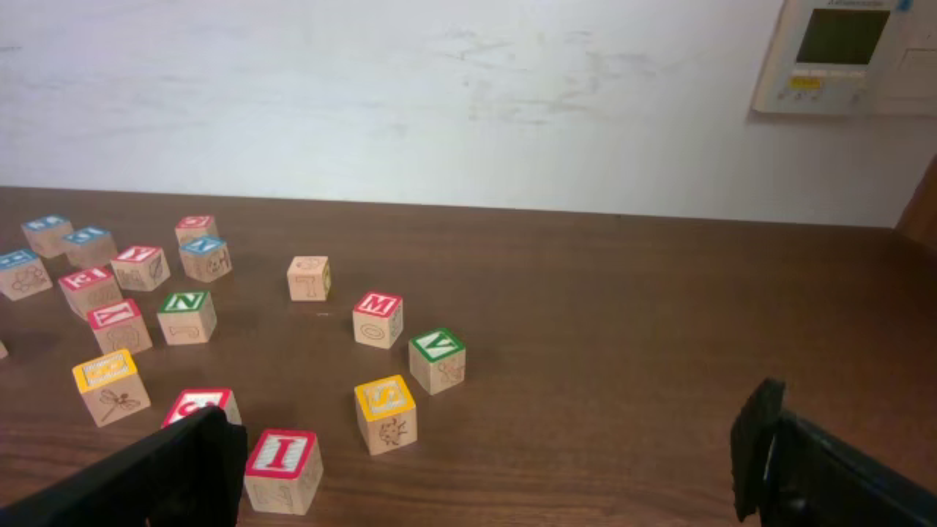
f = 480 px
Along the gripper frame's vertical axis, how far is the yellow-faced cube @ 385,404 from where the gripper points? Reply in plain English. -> Shift 124 mm down.
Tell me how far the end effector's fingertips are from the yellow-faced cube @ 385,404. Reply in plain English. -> Around 201 mm to the yellow-faced cube @ 385,404.
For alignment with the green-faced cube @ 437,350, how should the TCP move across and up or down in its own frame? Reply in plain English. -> Go 20 mm left and 120 mm down.
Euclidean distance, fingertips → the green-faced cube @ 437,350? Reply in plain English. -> 236 mm, roughly.
